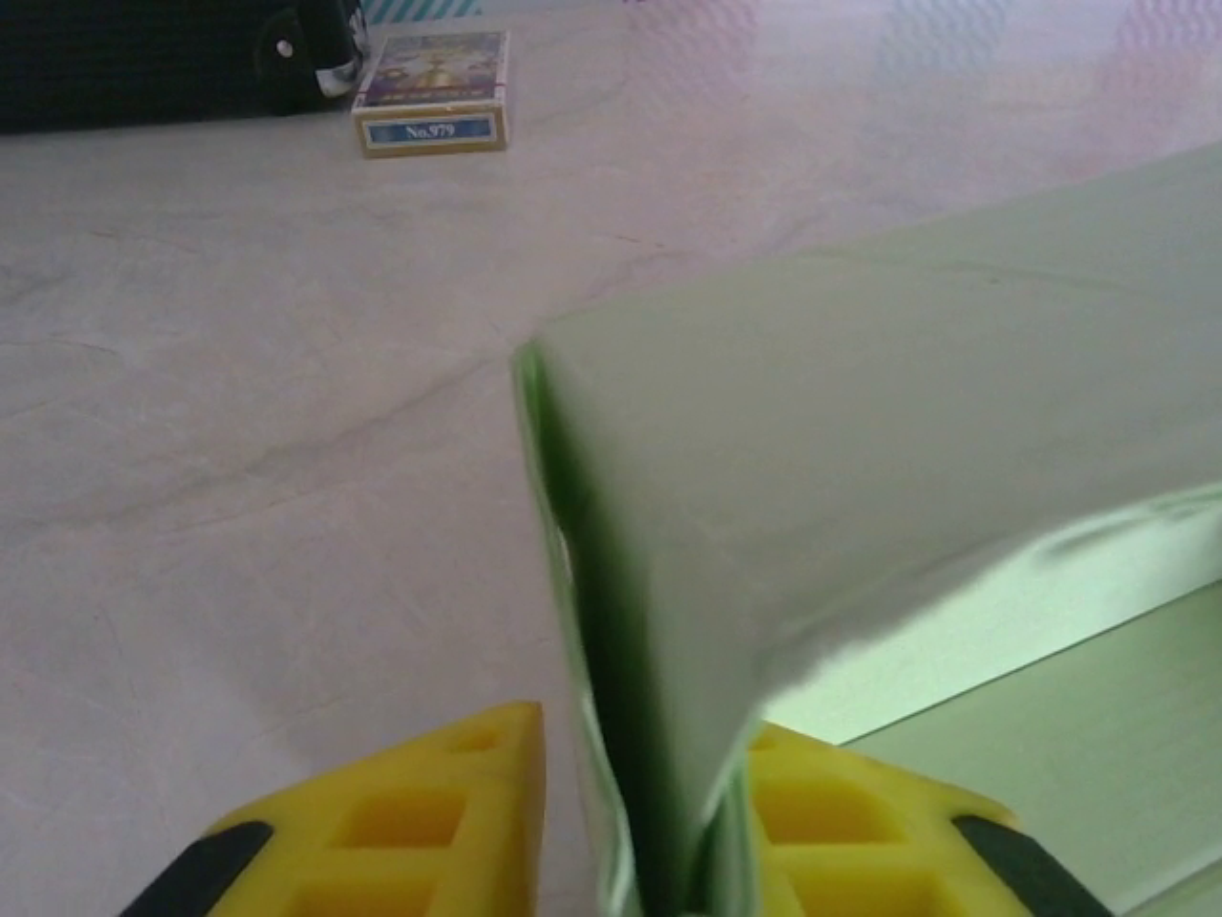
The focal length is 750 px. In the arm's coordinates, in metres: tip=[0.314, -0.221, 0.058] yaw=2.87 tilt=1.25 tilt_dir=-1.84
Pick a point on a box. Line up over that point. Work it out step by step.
Box: at (430, 96)
Spot straight below the gripper: (605, 858)
Error right in the image ≈ -0.067 m
Error up in the image ≈ 0.273 m
Image right, in the arm's axes = (cos(yaw), sin(yaw)) = (cos(2.87), sin(2.87)) = (-0.963, 0.268)
Image up, in the arm's axes = (-sin(yaw), cos(yaw)) = (-0.268, -0.963)
Move = error right × image right + error up × image up = -0.067 × (-0.963, 0.268) + 0.273 × (-0.268, -0.963) = (-0.009, -0.281) m
Target = tip + move = (0.314, -0.221) + (-0.009, -0.281) = (0.305, -0.502) m
Length of the move = √((-0.009)² + (-0.281)²) = 0.281 m
Already lined up (within 0.02 m)? 0.281 ≥ 0.02, so no
